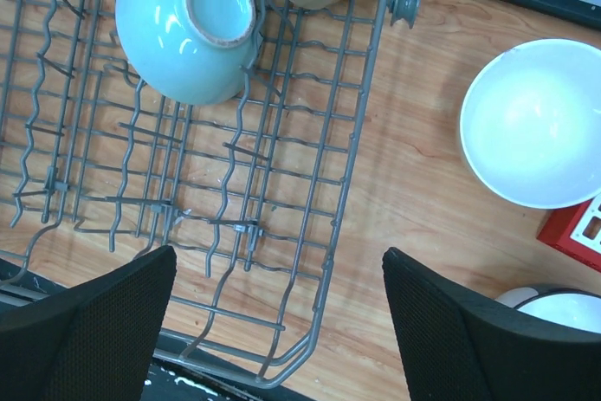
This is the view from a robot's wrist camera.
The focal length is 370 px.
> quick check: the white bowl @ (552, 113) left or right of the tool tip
right
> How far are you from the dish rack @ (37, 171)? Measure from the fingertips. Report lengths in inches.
13.7 inches
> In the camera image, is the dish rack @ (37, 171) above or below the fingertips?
above
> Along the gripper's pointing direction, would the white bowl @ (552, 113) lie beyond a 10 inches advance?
no
